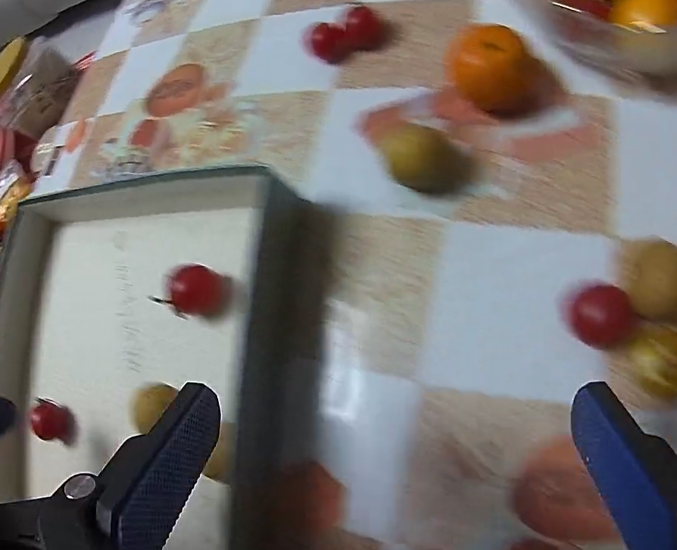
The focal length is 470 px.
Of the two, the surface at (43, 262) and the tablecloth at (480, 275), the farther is the surface at (43, 262).
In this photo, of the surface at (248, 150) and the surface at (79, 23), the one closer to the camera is the surface at (248, 150).
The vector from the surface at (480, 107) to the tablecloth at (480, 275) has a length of 6.9 centimeters.
